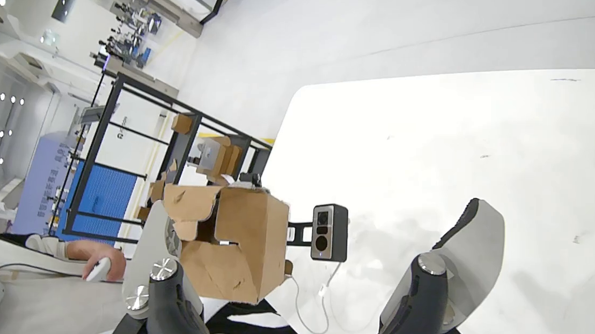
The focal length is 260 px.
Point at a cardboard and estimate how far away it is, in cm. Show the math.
Position in the image: (232, 230)
Edge pixels: (220, 298), (227, 186)
Apparent span = √((227 − 220)² + (298 − 186)²) = 112 px
Physical span ≈ 8.2 cm
Distance = focal length × physical span ÷ apparent span = 260 × 8.2 ÷ 112 = 19.0 cm
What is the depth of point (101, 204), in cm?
369.0
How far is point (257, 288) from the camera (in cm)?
18.6
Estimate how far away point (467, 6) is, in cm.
122.8
